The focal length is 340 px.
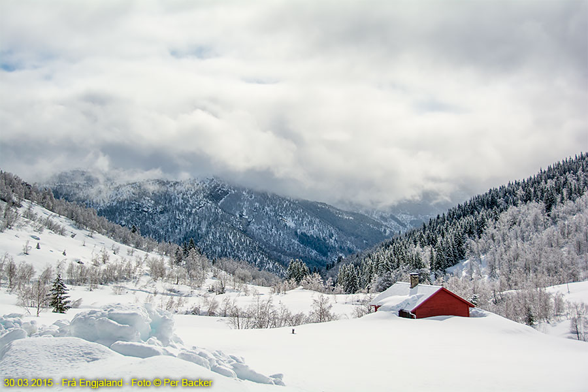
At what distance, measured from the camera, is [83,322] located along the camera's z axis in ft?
48.8

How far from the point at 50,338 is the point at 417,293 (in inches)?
1766

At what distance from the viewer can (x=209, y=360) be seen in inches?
504

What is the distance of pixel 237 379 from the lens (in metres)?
12.1

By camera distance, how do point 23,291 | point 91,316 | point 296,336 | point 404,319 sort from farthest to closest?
1. point 23,291
2. point 404,319
3. point 296,336
4. point 91,316

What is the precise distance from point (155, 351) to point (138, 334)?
8.86 ft

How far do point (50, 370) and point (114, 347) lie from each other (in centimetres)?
289

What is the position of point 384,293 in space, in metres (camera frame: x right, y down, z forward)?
(15.97, 17.12, 59.59)

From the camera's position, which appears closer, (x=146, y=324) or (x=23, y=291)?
(x=146, y=324)

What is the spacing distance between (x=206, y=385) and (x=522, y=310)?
78642 mm

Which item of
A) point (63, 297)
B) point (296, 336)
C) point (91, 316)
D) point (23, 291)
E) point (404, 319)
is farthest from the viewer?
point (23, 291)

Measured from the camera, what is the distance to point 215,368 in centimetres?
1248

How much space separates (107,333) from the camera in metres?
14.6

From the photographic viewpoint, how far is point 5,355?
36.8ft

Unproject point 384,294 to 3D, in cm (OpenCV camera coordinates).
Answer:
(1567, 1714, 5847)

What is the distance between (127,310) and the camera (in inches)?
629

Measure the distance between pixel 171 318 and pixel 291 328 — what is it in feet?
64.5

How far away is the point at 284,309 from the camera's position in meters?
65.8

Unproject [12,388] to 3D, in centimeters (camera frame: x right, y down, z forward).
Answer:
(-773, 529, 928)

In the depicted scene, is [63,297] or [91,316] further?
[63,297]

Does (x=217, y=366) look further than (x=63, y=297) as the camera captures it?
No

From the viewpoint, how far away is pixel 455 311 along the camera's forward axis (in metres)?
47.4

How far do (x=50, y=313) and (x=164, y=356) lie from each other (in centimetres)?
2998
